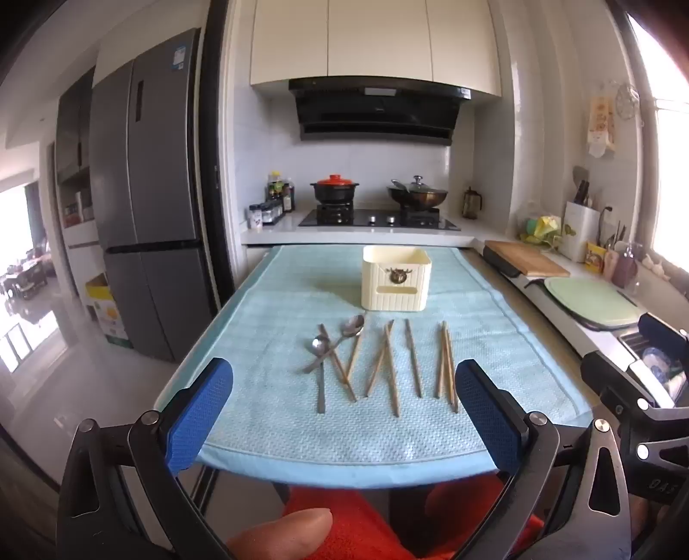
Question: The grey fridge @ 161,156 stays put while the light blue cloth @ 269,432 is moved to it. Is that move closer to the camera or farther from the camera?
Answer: Farther

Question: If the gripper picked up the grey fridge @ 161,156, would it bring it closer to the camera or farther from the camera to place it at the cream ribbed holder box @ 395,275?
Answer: Closer

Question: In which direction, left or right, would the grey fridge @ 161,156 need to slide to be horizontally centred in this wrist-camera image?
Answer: Right

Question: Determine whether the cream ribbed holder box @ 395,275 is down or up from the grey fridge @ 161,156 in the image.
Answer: Down

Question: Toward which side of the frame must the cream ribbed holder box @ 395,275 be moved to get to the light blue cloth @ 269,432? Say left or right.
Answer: Left

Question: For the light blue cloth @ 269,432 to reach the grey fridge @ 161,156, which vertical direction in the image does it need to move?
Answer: Up

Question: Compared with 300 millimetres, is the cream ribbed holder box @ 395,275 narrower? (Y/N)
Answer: Y

